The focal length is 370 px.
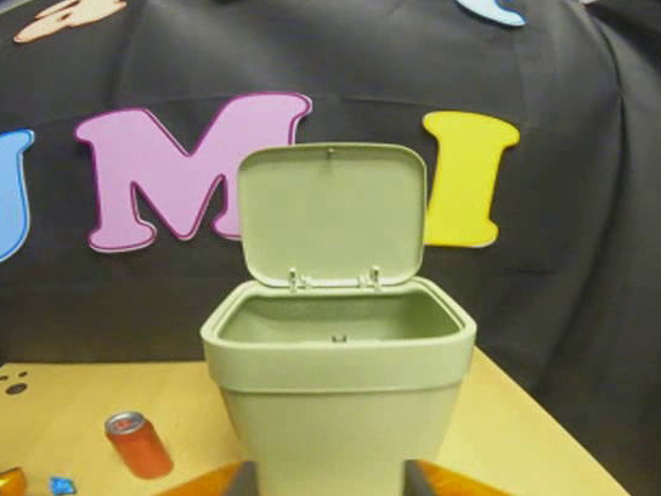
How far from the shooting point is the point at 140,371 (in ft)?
2.122

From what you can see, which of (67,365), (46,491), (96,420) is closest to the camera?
(46,491)

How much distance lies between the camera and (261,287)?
40.6 centimetres

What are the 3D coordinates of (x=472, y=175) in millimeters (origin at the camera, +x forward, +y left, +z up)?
(565, -228, 150)

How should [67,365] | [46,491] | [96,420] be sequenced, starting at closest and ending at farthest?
[46,491], [96,420], [67,365]

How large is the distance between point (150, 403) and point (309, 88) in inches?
25.14

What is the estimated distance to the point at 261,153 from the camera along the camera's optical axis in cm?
36.7

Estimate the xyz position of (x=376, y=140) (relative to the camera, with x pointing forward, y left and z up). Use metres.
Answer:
(0.531, -0.067, 0.191)

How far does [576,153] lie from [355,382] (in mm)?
649

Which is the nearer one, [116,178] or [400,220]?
[400,220]

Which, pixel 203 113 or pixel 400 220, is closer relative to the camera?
pixel 400 220

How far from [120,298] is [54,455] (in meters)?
0.336

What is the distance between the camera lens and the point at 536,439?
16.64 inches

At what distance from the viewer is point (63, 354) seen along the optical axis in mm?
596

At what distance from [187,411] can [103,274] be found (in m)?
0.308

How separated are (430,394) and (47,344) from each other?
76.2cm

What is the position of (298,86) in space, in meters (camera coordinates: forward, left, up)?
(0.483, 0.044, 0.279)

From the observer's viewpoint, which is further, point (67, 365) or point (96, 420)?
point (67, 365)

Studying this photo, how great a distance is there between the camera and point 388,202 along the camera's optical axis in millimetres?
390

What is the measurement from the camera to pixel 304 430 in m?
0.252

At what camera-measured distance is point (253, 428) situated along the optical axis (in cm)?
25.2

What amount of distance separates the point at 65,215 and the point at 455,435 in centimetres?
74.2

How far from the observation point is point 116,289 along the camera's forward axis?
22.21 inches
